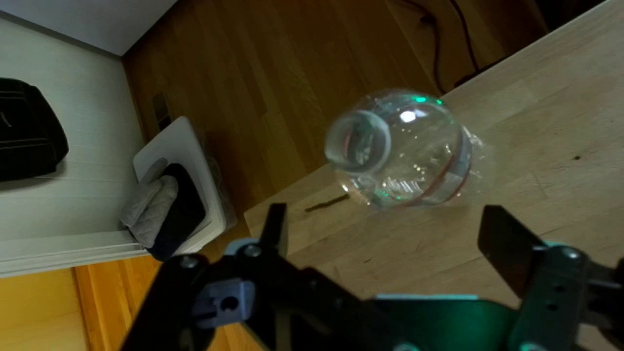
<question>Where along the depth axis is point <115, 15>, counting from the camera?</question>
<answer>1.74 m</answer>
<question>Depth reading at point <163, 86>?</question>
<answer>1.86 m</answer>
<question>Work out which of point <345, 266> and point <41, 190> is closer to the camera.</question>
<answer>point <345, 266></answer>
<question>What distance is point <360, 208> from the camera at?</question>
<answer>0.34 m</answer>
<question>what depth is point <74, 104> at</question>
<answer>1.62 m</answer>
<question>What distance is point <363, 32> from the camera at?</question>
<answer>1.34 m</answer>
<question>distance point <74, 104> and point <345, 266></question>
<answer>1.75 m</answer>
